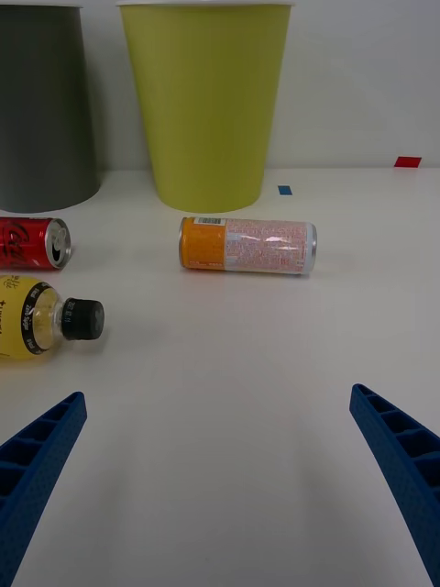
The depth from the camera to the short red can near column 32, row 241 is 35.5 cm.
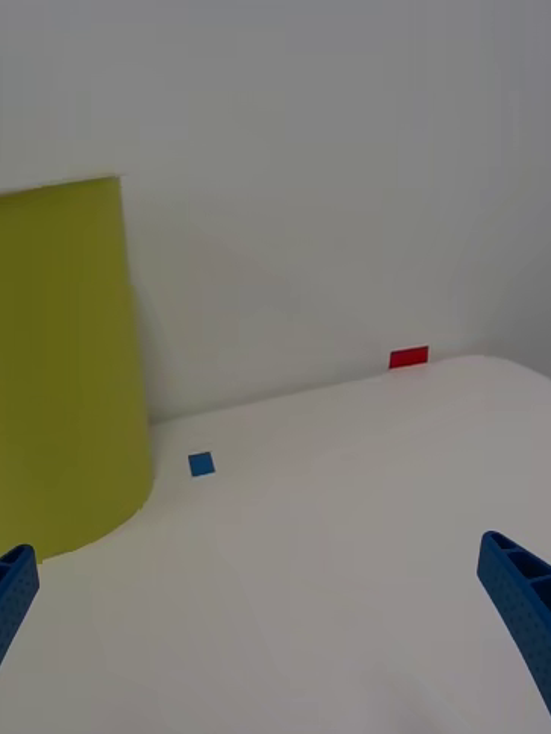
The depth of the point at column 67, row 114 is 47.2 cm.
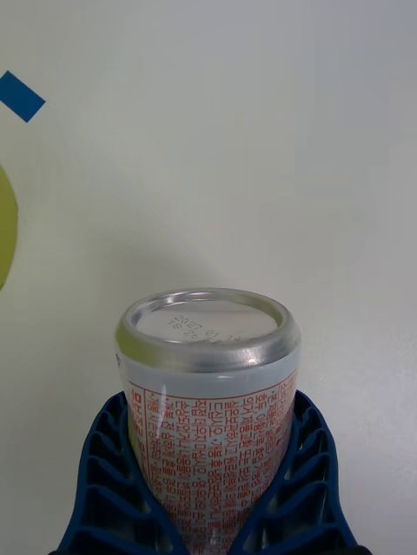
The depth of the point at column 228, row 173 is 20.8 cm.
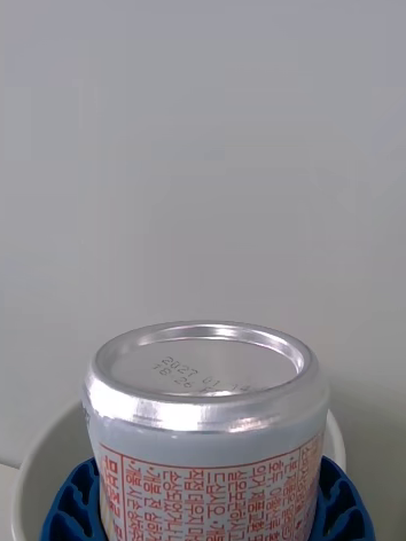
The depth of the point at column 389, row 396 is 30.5 cm.
